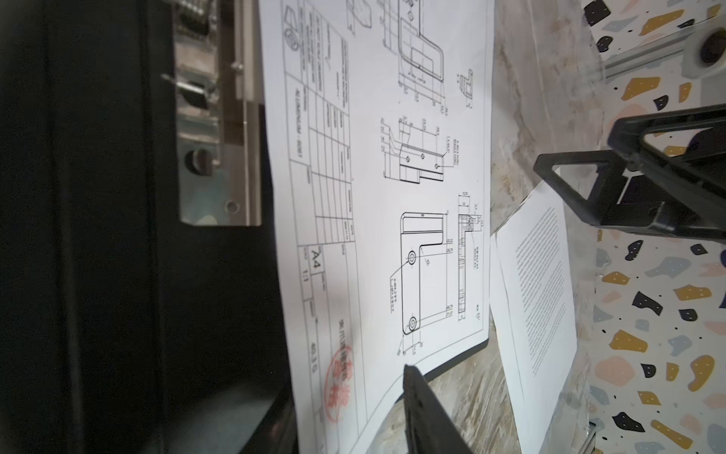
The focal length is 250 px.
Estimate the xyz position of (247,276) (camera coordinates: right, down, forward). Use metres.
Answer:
(-0.042, 0.014, 0.099)

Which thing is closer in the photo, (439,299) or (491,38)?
(439,299)

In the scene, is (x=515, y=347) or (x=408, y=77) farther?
(x=515, y=347)

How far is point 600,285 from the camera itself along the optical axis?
561 mm

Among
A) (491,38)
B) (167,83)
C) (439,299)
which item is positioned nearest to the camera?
(167,83)

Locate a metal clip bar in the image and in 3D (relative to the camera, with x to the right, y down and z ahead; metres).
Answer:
(217,117), at (-0.048, -0.039, 0.088)

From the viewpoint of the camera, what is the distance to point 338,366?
0.125m

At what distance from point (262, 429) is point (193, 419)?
42mm

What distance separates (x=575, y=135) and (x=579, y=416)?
0.457 m

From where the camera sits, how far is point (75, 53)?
0.066m

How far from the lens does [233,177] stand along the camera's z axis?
93 millimetres

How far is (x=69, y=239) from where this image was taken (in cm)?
6.8

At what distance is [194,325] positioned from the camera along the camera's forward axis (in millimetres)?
88

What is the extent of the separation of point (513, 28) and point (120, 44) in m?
0.319

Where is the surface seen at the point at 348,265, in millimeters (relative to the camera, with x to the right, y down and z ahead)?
(-4, 12, 123)

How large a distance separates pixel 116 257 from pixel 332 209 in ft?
0.242

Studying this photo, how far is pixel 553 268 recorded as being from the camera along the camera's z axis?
0.343 meters

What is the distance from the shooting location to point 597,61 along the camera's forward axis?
0.473 m
